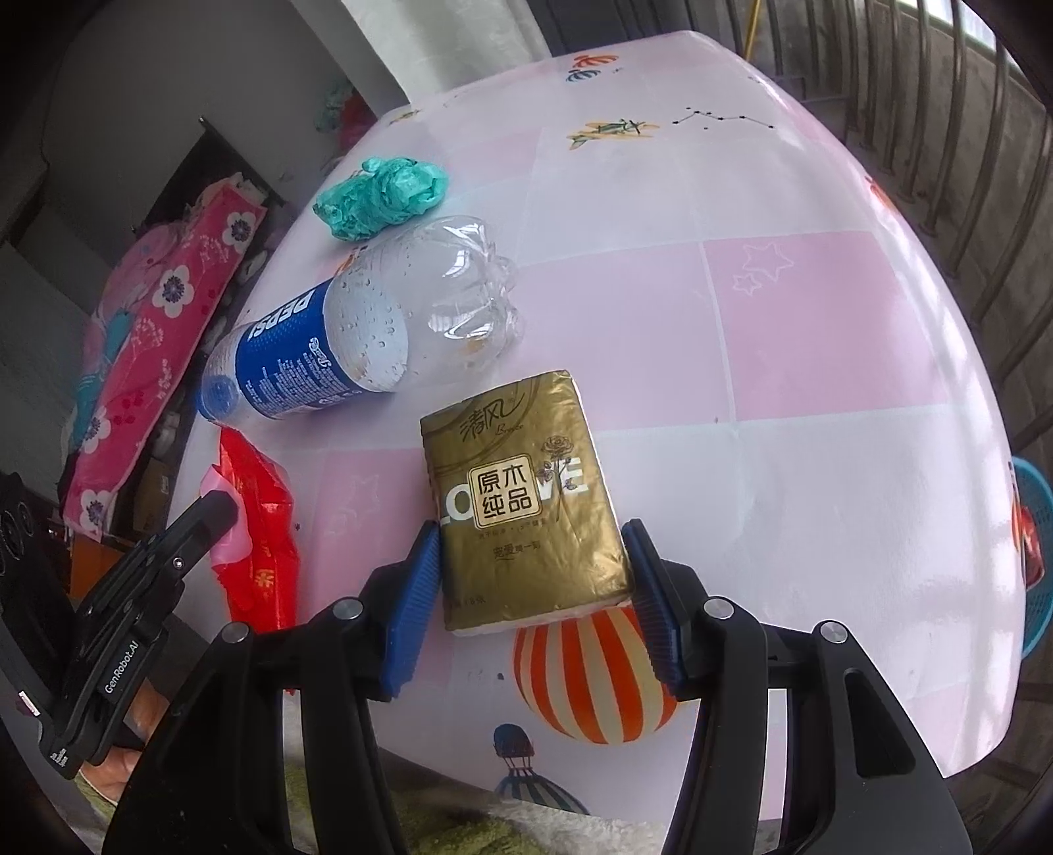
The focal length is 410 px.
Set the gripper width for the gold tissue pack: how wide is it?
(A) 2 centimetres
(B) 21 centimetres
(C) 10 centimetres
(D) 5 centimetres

(D)

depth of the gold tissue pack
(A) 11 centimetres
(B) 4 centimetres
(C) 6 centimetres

(A)

